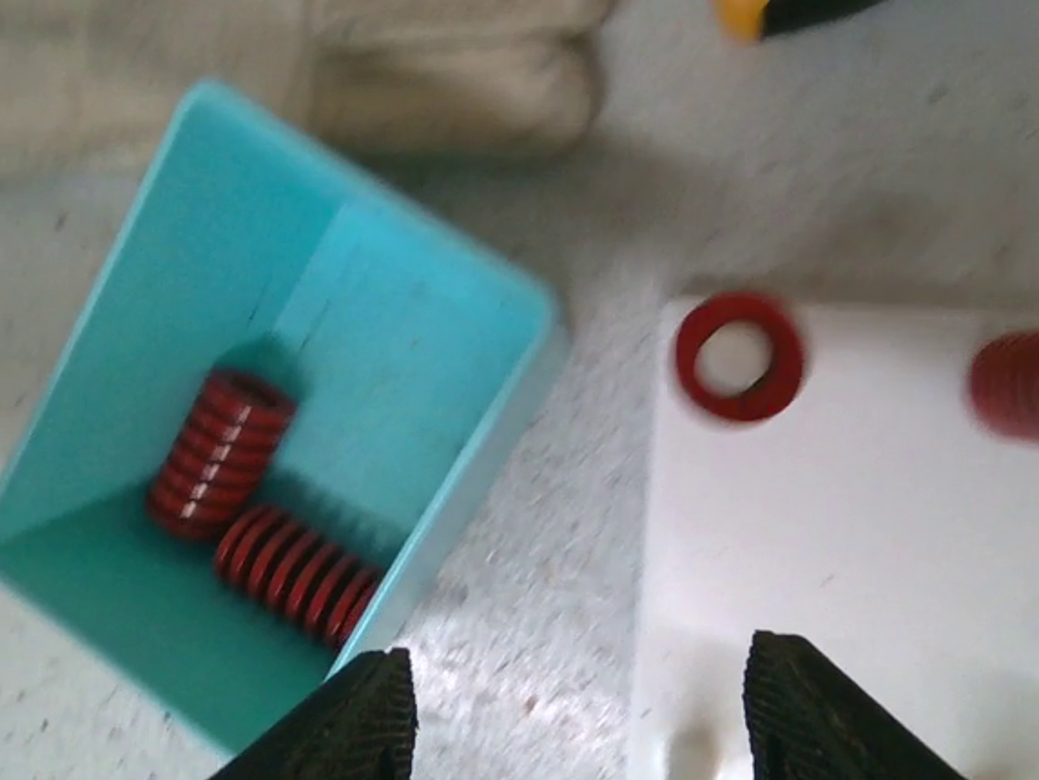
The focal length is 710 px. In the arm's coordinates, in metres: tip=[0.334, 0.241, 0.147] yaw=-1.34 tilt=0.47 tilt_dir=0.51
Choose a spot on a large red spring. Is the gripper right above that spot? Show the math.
Large red spring: pixel (278, 561)
Going straight down, the gripper lands at: (631, 528)
Offset right in the picture ~ -0.110 m
Offset up in the picture ~ -0.008 m
Picture right, in the arm's axes = (cos(yaw), sin(yaw)) = (cos(-1.34), sin(-1.34)) = (0.229, -0.973)
Picture up, in the arm's axes = (-sin(yaw), cos(yaw)) = (0.973, 0.229)
Move = offset right * picture right + offset up * picture up = -0.110 * (0.229, -0.973) + (-0.008) * (0.973, 0.229) = (-0.033, 0.105) m
New position = tip + move = (0.334, 0.241) + (-0.033, 0.105) = (0.301, 0.346) m
Length of the move = sqrt((-0.033)**2 + 0.105**2) = 0.110 m
Lined up (within 0.02 m)? 0.110 >= 0.02, so no
